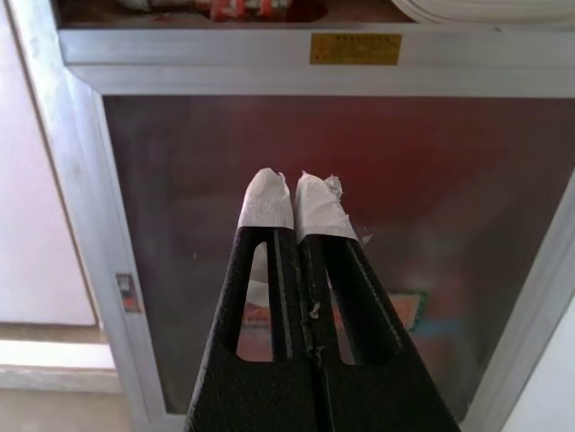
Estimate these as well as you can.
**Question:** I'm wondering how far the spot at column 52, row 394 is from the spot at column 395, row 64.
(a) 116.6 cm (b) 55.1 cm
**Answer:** (a)

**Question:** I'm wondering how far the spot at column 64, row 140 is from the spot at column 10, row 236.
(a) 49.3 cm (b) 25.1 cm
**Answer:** (a)

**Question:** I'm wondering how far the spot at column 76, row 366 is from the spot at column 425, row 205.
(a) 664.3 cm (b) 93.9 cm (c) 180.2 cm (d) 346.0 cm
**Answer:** (b)

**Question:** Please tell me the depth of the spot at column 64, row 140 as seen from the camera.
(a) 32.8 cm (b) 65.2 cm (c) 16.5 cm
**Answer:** (b)

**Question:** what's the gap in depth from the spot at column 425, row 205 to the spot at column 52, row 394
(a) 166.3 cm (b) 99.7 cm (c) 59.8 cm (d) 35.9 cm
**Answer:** (c)

